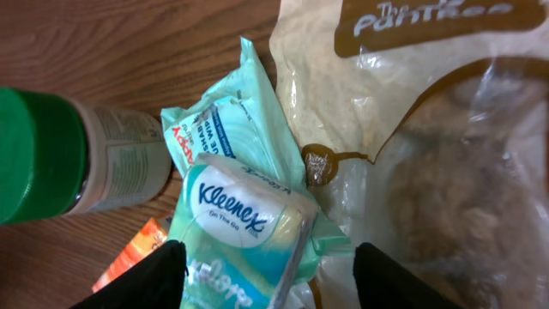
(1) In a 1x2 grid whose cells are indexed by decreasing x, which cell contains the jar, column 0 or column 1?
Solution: column 1
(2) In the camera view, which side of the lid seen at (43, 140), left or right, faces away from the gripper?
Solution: left
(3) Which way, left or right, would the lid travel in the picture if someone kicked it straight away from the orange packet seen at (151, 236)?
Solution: left
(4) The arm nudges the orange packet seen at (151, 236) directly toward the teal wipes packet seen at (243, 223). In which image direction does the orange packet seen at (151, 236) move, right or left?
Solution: right
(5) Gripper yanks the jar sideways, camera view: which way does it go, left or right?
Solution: right
